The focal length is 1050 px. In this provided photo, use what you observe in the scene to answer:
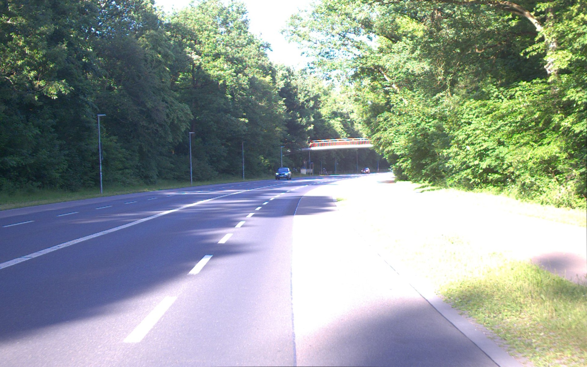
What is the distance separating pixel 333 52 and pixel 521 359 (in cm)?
7114

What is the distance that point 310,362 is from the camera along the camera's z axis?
829cm

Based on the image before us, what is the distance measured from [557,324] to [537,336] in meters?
0.62

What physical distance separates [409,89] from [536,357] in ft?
224

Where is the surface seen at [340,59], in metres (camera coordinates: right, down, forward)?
(3.73, -9.11, 79.76)

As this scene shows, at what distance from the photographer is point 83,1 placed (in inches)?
3034

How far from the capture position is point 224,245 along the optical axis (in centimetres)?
2084

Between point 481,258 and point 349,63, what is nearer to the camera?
point 481,258

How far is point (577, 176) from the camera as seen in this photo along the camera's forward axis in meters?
34.2

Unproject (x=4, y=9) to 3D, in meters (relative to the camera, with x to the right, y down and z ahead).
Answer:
(-13.98, -8.23, 50.98)

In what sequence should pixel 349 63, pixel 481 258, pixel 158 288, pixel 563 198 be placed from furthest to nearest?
pixel 349 63 → pixel 563 198 → pixel 481 258 → pixel 158 288

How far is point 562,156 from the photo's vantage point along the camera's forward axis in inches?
1411

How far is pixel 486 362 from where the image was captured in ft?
28.2

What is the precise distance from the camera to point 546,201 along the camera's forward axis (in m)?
36.6

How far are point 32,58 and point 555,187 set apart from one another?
28.8m

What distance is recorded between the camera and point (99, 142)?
72756 millimetres

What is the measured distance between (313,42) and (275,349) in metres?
66.9

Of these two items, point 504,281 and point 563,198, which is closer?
point 504,281

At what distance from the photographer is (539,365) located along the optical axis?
825 centimetres

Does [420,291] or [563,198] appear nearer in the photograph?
[420,291]

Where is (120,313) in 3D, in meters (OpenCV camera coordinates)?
(-1.81, 1.40, 11.06)

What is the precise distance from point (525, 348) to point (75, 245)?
43.2 feet

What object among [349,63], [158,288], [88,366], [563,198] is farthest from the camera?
[349,63]
